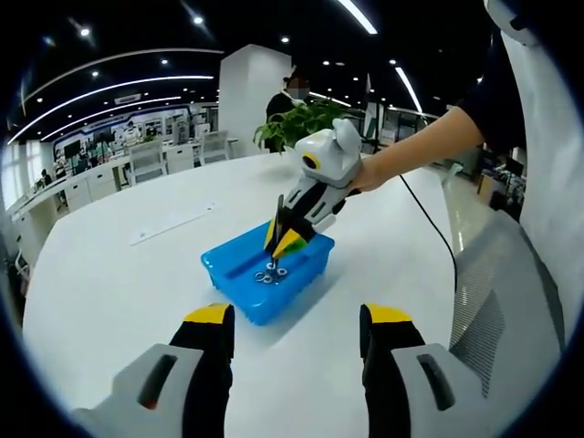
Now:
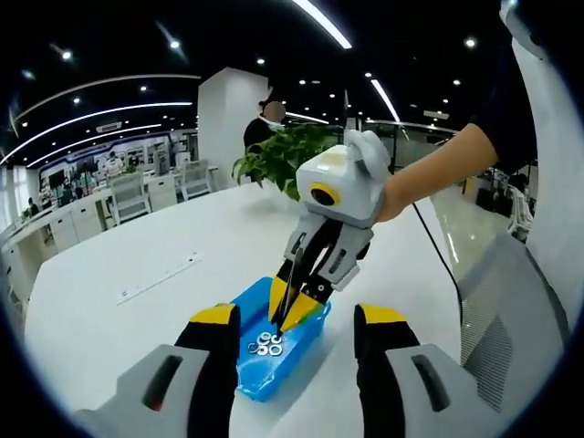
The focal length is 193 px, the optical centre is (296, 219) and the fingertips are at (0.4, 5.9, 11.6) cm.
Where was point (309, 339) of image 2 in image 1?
[312, 276]
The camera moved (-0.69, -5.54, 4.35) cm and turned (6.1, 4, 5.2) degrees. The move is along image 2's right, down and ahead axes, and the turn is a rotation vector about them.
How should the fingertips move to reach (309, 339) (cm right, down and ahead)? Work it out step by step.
Match in image 1: (312, 276)
Lens distortion: too large to triangulate
Estimated depth ≈ 22.0 cm
Right of the camera ≈ 1.8 cm
Down from the camera ≈ 16.0 cm
Offset = (right, down, depth) − fingertips = (1.8, 16.0, 22.0) − (0.4, 5.9, 11.6) = (1.4, 10.1, 10.4) cm
Would closing now pinch that exact spot? no
